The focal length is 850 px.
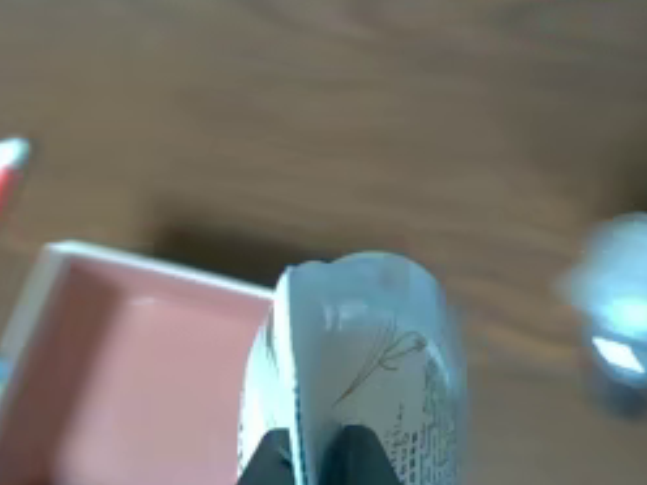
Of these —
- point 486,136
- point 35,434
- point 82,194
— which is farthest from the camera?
point 82,194

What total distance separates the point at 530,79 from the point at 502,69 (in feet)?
0.07

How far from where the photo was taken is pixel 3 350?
0.59 m

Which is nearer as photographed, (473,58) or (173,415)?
(173,415)

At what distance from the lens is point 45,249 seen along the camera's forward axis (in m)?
0.62

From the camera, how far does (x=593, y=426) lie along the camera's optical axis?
49.1 centimetres

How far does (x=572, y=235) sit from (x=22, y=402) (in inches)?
13.69

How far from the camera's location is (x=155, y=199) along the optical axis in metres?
0.61

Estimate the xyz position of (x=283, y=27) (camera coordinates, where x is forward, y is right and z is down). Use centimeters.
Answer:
(63.9, -3.1, -16.5)

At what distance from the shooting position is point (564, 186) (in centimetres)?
54.4

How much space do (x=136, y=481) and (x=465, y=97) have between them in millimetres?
332

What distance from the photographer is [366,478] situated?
8.2cm

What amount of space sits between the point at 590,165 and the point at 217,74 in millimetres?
280

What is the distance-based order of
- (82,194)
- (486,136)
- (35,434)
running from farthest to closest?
(82,194) → (486,136) → (35,434)

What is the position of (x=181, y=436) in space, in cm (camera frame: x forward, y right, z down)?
(54.2, -9.0, 12.2)

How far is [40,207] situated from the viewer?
0.63m

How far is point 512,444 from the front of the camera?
497 millimetres

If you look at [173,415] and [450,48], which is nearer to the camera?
[173,415]

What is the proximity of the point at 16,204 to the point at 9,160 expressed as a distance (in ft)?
0.11

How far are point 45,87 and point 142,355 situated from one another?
0.811 ft

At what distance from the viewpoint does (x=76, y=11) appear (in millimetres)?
692

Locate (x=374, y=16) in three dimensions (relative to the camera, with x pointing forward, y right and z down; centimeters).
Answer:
(62.3, 3.8, -16.9)
